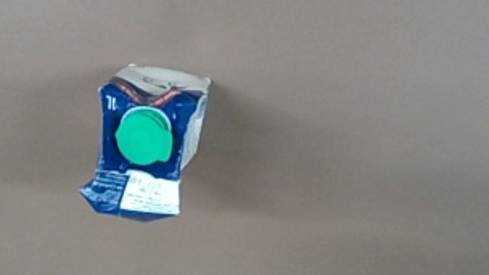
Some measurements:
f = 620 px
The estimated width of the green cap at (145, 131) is 3.2 cm.
